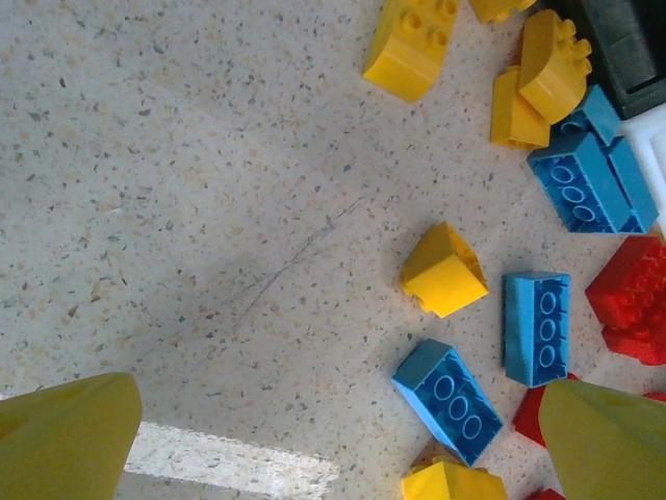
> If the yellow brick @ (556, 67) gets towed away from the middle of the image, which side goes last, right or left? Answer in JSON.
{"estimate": "left"}
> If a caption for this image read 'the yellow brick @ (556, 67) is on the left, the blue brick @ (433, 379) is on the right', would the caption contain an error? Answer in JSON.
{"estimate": "yes"}
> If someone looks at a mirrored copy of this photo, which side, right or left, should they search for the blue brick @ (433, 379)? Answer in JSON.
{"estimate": "left"}
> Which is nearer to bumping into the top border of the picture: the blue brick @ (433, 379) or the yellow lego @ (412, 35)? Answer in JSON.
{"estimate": "the yellow lego"}
